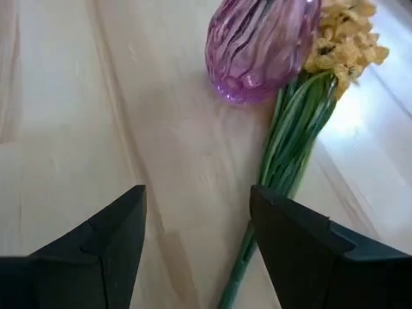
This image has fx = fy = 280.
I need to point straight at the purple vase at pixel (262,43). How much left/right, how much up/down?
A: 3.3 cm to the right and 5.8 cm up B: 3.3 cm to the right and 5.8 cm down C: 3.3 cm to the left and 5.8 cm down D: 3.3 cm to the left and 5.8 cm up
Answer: A: 3.3 cm to the right and 5.8 cm up
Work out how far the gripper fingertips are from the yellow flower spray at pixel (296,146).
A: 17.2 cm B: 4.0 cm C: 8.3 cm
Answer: C: 8.3 cm
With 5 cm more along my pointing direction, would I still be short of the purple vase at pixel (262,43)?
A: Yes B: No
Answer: A: Yes
